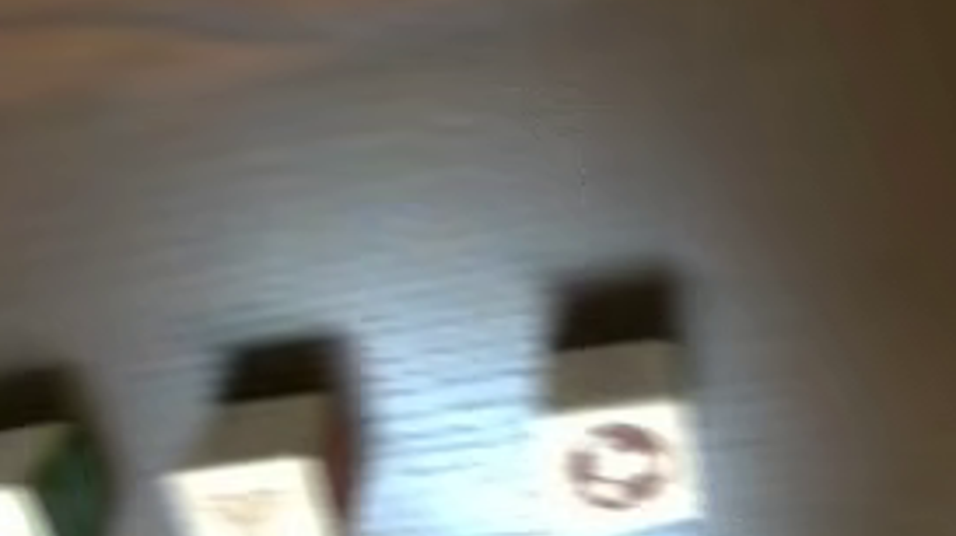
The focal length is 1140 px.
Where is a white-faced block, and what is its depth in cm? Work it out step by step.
Pixel: (621, 453)
Endpoints: (607, 349), (625, 530)
Apparent size = sqrt((625 - 607)^2 + (530 - 349)^2) = 182 px
Real size ≈ 3.9 cm
Distance from the camera = focal length * real size / apparent size = 1140 * 3.9 / 182 = 24.4 cm
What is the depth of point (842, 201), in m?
0.241
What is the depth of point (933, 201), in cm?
24.1
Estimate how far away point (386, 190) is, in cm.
24.0
